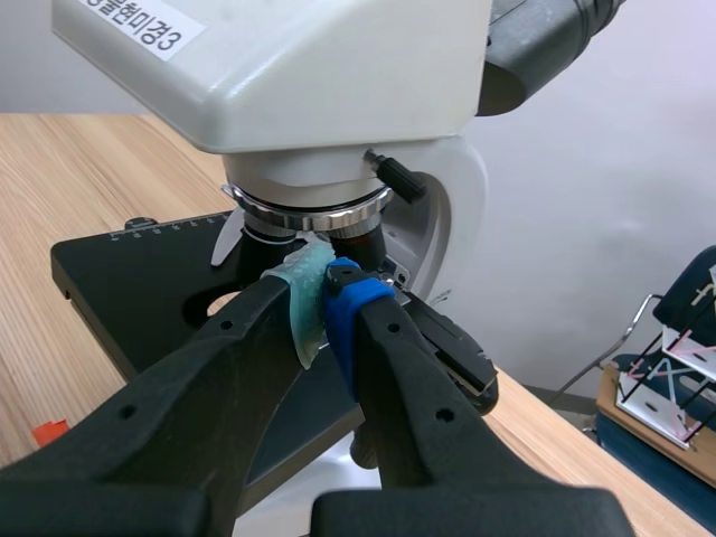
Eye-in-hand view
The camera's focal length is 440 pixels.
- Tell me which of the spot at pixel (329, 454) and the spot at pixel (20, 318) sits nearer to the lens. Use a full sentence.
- Of the spot at pixel (20, 318) and the spot at pixel (329, 454), the one nearer the lens is the spot at pixel (329, 454).
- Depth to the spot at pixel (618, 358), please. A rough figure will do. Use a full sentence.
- In this image, the depth of the spot at pixel (618, 358) is roughly 1125 millimetres.
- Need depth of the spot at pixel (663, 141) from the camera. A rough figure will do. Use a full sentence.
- The range from the camera to the spot at pixel (663, 141) is 1026 millimetres.
